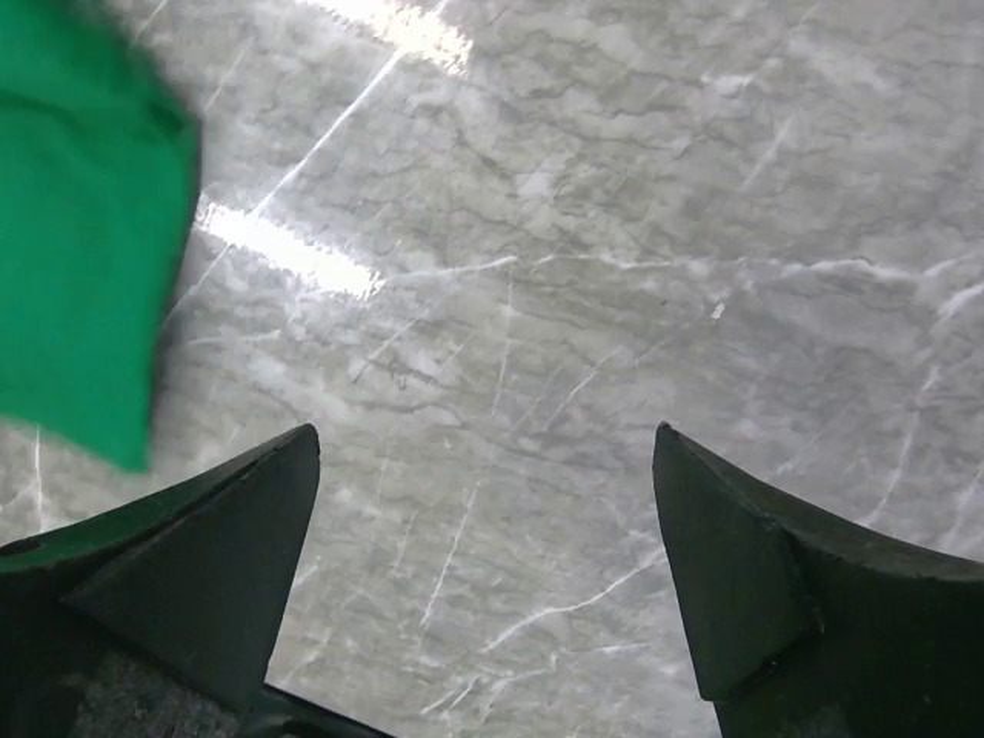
Can you confirm the green cloth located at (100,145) lies to the right of the end effector? (yes/no)
Answer: No
Distance the end effector must still advance to draw even with the green cloth, in cm?
Answer: 13.9
